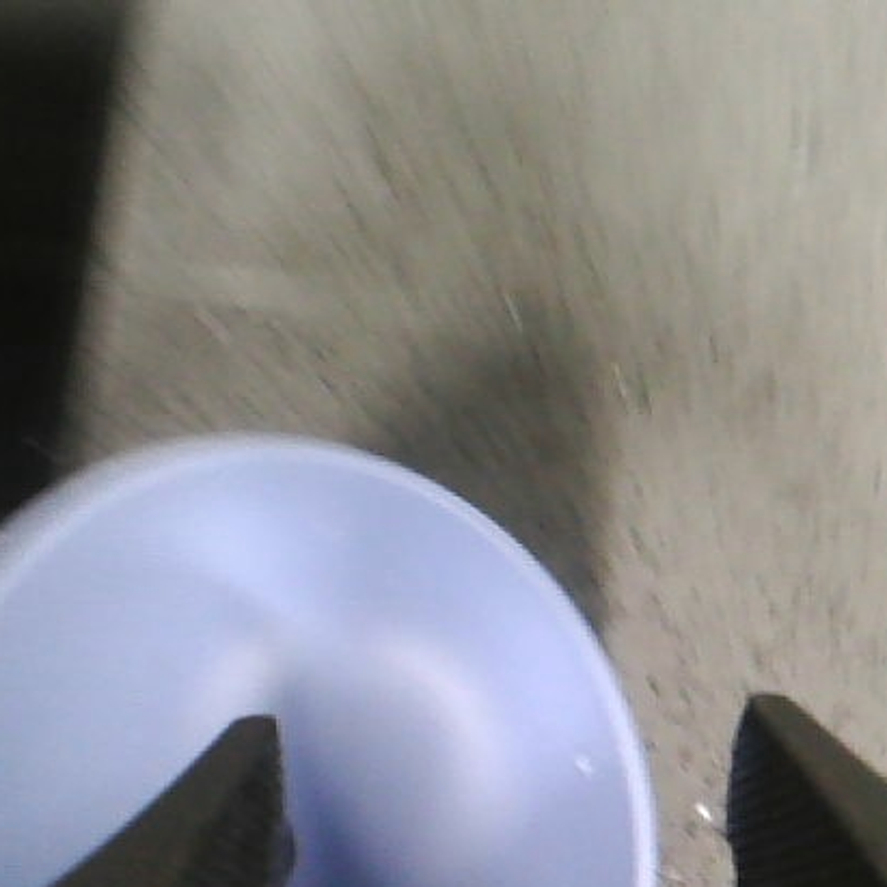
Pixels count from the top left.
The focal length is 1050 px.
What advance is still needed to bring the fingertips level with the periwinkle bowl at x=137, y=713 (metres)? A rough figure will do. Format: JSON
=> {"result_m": 0.12}
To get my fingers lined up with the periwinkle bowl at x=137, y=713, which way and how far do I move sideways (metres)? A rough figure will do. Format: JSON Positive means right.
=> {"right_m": -0.09}
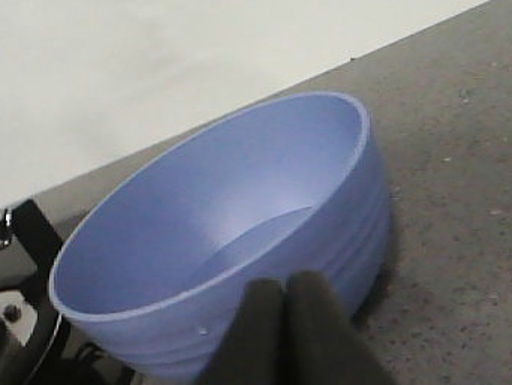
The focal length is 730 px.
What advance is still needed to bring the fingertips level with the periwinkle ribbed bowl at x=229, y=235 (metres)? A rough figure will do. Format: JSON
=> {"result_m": 0.23}
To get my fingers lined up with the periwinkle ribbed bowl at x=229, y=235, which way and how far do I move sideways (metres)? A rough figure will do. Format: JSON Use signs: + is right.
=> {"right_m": -0.03}
